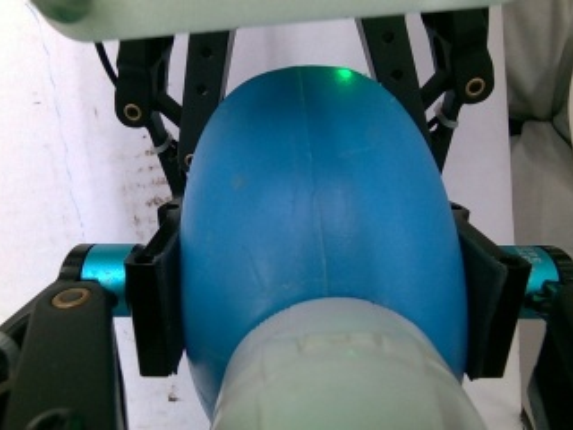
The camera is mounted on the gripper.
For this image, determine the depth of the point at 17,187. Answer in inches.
I'd estimate 10.2 in.
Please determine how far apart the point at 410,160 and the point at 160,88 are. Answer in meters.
The distance is about 0.082 m.
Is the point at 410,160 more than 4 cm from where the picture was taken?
yes
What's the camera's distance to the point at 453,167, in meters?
I'd estimate 0.270 m.
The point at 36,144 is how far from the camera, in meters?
Its depth is about 0.256 m.
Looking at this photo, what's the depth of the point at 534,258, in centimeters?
Roughly 8.8 cm.
